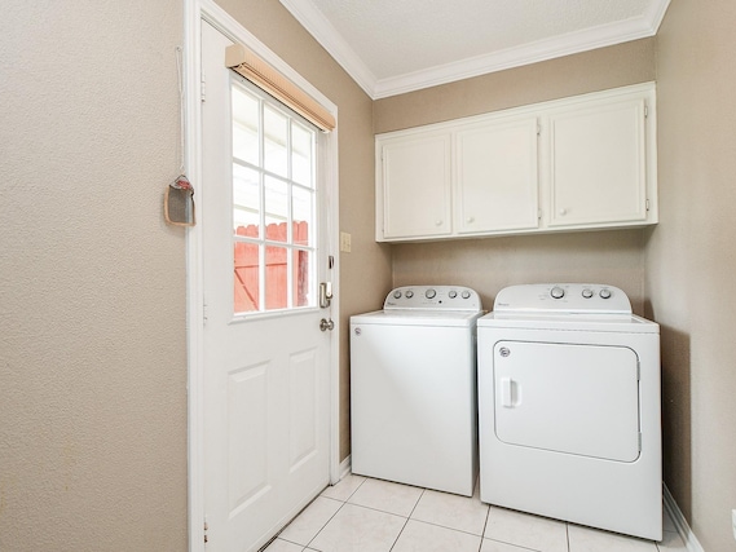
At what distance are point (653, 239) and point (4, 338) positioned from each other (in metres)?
2.62

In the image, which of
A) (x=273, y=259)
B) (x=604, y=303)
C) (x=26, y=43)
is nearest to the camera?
(x=26, y=43)

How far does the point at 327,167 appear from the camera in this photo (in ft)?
6.53

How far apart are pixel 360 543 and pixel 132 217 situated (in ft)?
5.01

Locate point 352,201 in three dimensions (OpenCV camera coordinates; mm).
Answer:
(-89, -458, 2201)

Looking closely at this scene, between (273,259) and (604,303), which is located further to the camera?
(604,303)

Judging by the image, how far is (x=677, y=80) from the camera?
1542 mm

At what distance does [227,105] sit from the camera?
1375 millimetres

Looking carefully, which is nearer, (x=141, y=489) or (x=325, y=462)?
(x=141, y=489)

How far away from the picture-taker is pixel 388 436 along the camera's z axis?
2.01 meters

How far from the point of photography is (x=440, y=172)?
231 centimetres

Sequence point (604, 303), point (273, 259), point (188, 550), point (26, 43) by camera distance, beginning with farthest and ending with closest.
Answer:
point (604, 303), point (273, 259), point (188, 550), point (26, 43)

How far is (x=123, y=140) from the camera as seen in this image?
1.04 metres

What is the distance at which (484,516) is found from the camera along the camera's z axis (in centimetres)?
169

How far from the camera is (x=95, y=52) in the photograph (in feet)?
3.22

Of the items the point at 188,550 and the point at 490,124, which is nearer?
the point at 188,550

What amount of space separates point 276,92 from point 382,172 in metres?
1.05

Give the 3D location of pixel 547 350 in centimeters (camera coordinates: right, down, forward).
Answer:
(85, 35, 165)

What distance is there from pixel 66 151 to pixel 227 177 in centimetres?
51

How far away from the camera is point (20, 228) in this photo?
837mm

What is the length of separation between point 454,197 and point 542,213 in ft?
1.75

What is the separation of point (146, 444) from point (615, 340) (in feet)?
5.96

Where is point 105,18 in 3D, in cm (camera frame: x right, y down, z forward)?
(-71, -70, 100)
